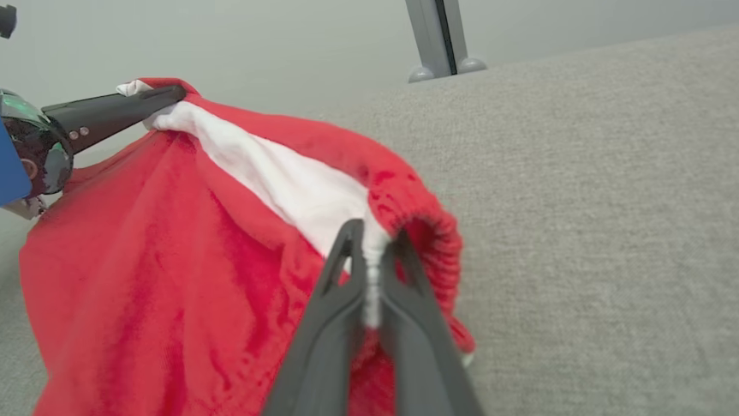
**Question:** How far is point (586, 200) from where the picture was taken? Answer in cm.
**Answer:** 16.2

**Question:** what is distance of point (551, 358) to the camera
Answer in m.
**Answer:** 0.122

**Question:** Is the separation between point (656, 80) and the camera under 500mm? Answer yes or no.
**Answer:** yes

